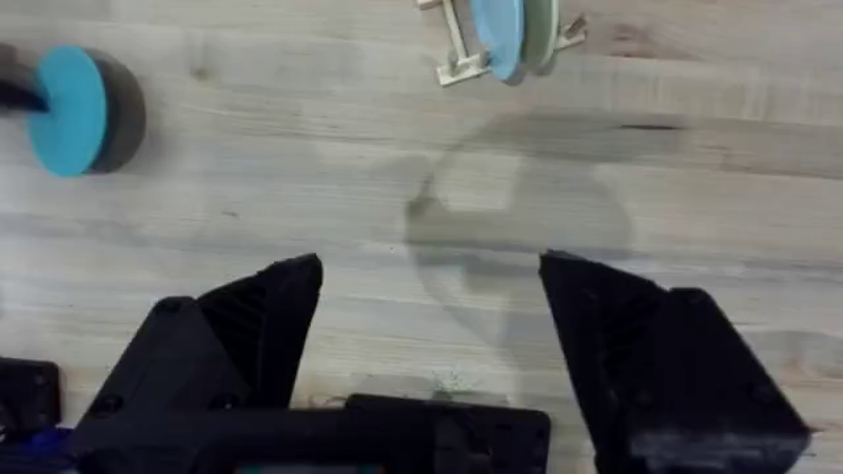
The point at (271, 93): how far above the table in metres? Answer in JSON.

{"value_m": 0.000}

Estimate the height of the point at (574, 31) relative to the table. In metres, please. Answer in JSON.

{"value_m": 0.023}

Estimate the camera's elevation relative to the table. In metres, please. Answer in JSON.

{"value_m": 0.444}

